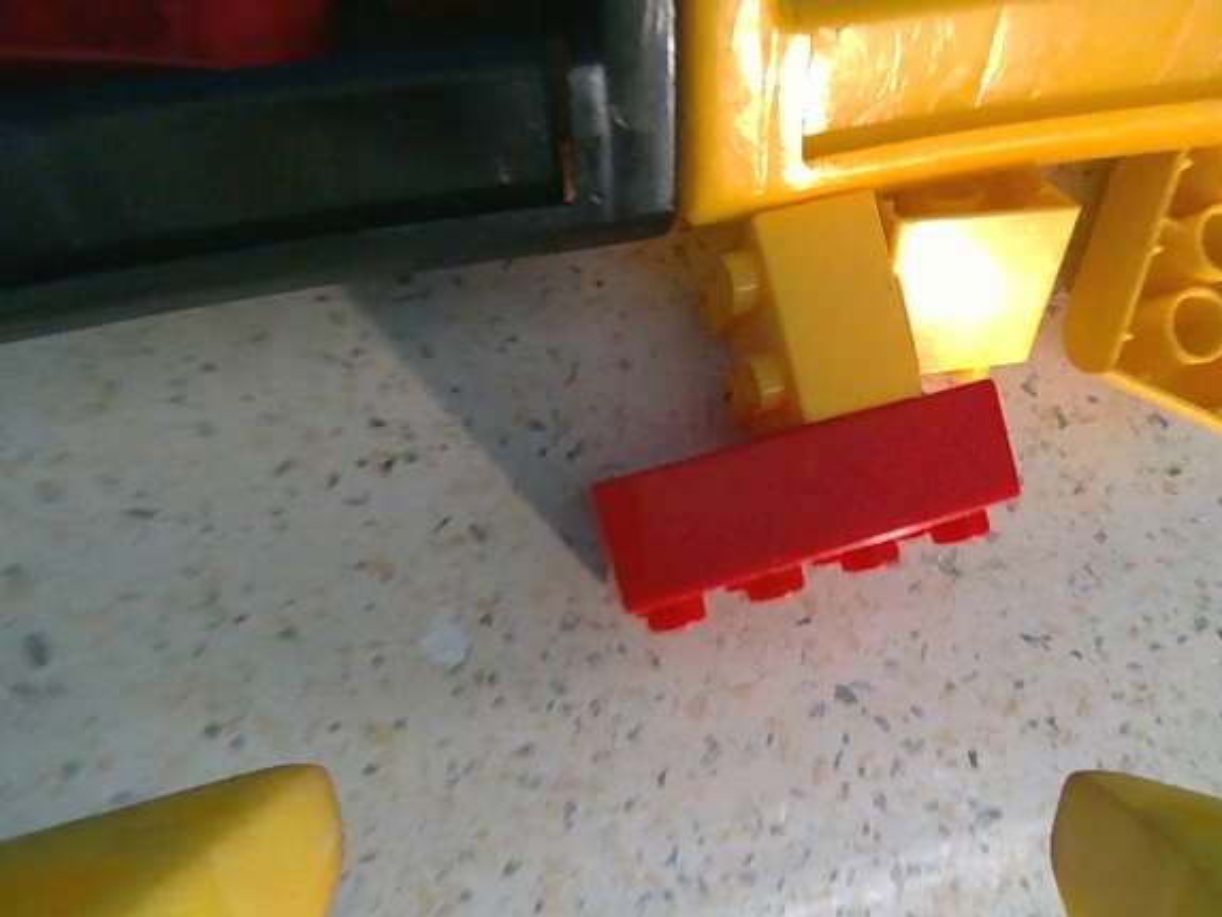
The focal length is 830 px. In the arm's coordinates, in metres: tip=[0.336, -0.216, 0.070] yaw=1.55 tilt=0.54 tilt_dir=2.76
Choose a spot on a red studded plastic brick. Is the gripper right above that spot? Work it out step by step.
Red studded plastic brick: pixel (805, 508)
Where the gripper would land: (630, 712)
Offset right in the picture ~ 0.021 m
Offset up in the picture ~ 0.035 m
Picture right, in the arm's axes = (cos(yaw), sin(yaw)) = (cos(1.55), sin(1.55)) = (0.021, 1.000)
Picture up, in the arm's axes = (-sin(yaw), cos(yaw)) = (-1.000, 0.021)
Move = offset right * picture right + offset up * picture up = 0.021 * (0.021, 1.000) + 0.035 * (-1.000, 0.021) = (-0.035, 0.022) m
New position = tip + move = (0.336, -0.216) + (-0.035, 0.022) = (0.301, -0.194) m
Distance to move = sqrt((-0.035)**2 + 0.022**2) = 0.041 m
Lined up (within 0.02 m)? 0.041 >= 0.02, so no
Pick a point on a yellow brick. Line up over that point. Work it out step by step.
Yellow brick: pixel (822, 308)
Where the gripper would land: (630, 712)
Offset right in the picture ~ 0.024 m
Offset up in the picture ~ 0.065 m
Picture right, in the arm's axes = (cos(yaw), sin(yaw)) = (cos(1.55), sin(1.55)) = (0.021, 1.000)
Picture up, in the arm's axes = (-sin(yaw), cos(yaw)) = (-1.000, 0.021)
Move = offset right * picture right + offset up * picture up = 0.024 * (0.021, 1.000) + 0.065 * (-1.000, 0.021) = (-0.064, 0.025) m
New position = tip + move = (0.336, -0.216) + (-0.064, 0.025) = (0.272, -0.191) m
Distance to move = sqrt((-0.064)**2 + 0.025**2) = 0.069 m
Lined up already (within 0.02 m)? 0.069 >= 0.02, so no
